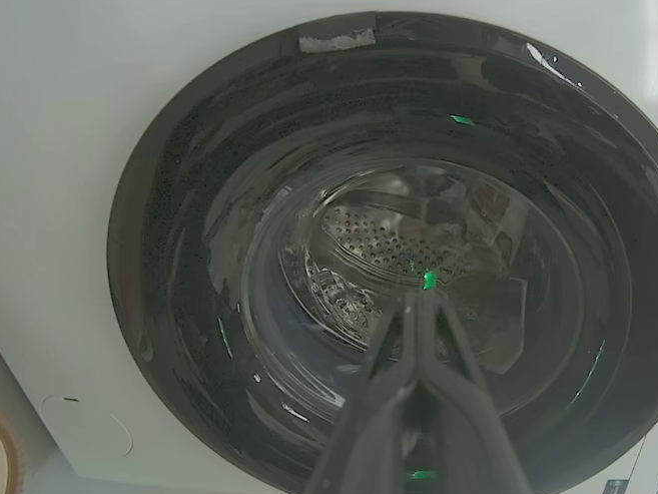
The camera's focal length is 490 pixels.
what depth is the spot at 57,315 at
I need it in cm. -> About 56.0 centimetres.
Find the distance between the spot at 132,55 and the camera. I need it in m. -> It's about 0.403 metres away.
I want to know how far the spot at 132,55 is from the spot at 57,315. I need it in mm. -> It comes to 296 millimetres.
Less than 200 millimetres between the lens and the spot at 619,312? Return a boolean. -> False
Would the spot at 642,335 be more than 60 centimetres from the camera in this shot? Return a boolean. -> False
